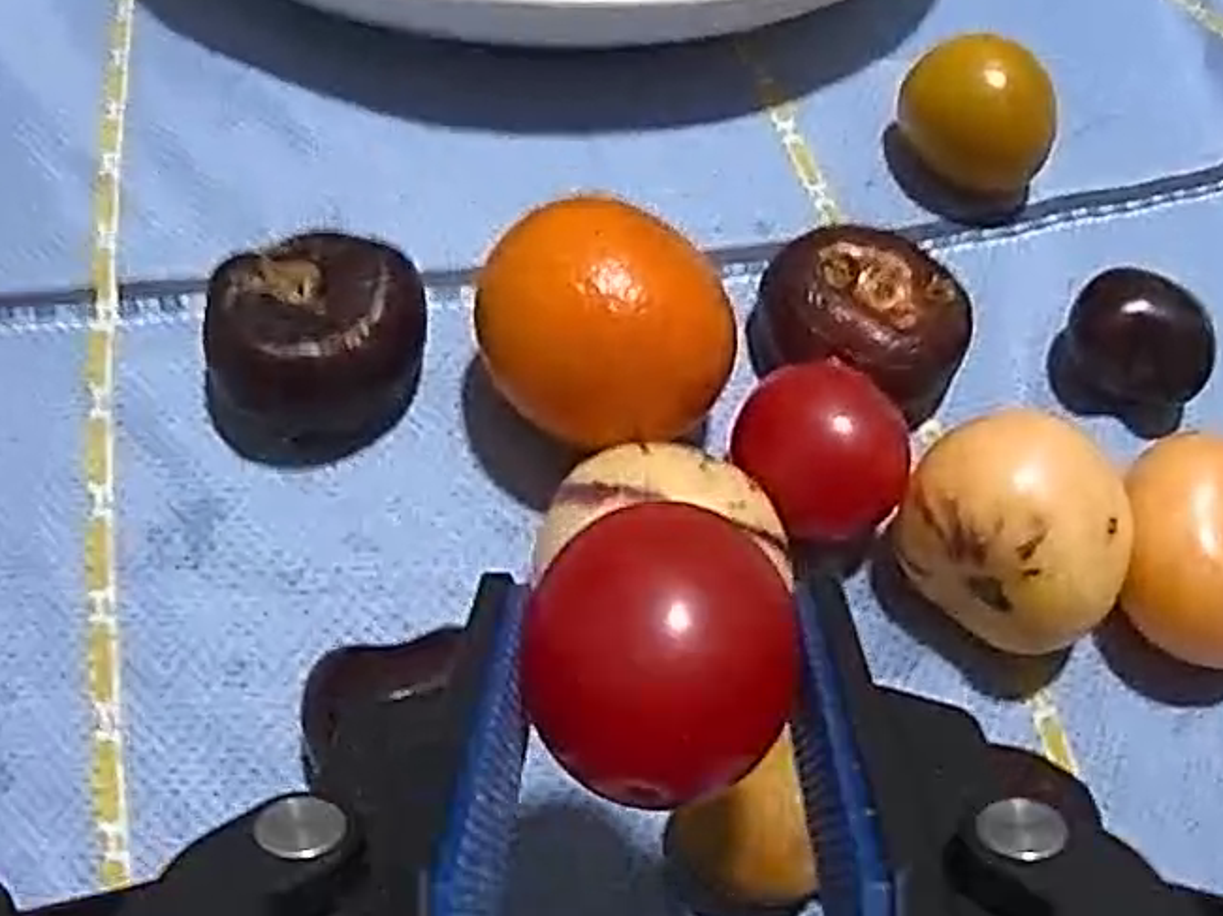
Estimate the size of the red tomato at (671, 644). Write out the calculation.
True size ~ 2.8 cm
Opposite edges: (558, 758), (764, 552)
Size in pixels = sqrt((764 - 558)**2 + (758 - 552)**2) = 291 px
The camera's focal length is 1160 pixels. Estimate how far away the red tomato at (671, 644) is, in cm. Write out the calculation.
Distance from the camera = focal length * true size / size in pixels = 1160 * 2.8 / 291 = 11.2 cm
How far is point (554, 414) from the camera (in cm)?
18.7
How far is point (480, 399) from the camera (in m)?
0.214
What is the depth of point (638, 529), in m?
0.111
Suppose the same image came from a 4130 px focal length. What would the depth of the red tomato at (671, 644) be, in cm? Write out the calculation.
Distance from the camera = focal length * true size / size in pixels = 4130 * 2.8 / 291 = 39.7 cm
